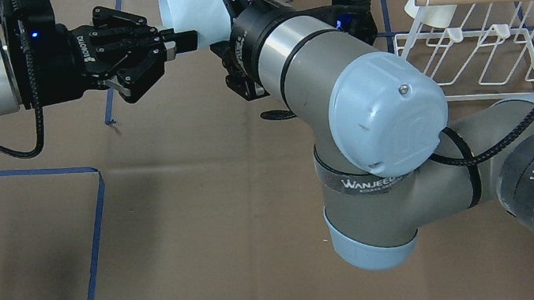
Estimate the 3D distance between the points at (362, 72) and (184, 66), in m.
0.640
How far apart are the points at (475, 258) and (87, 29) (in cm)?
61.5
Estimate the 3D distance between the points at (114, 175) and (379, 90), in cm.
61.8
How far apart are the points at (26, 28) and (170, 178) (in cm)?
46.0
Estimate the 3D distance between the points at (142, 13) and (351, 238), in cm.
72.4
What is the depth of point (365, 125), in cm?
35.5
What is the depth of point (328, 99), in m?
0.380
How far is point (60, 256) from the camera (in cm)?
83.8
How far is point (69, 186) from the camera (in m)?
0.889
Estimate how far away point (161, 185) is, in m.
0.874
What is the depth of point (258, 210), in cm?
85.2
